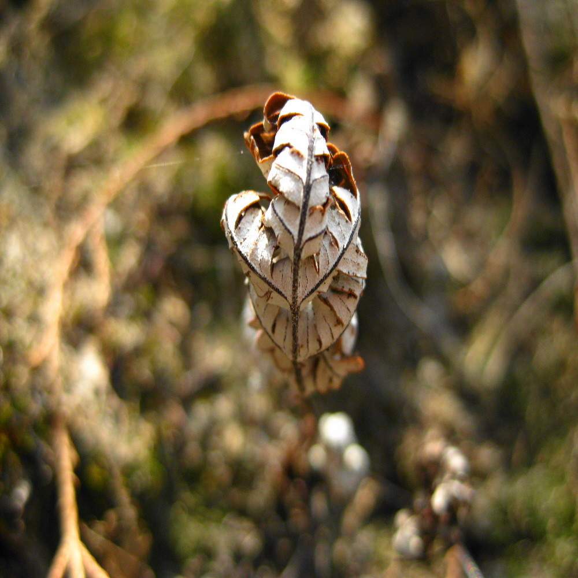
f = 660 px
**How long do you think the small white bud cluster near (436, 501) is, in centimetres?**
2.0

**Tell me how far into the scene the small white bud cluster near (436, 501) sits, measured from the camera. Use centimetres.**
10.7

